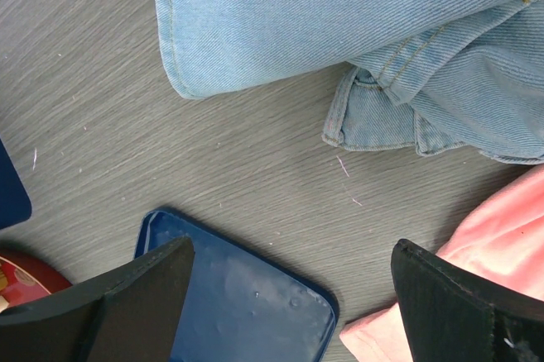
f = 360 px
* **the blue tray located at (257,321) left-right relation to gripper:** Left.
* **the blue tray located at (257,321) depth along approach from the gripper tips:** 1.4 in.
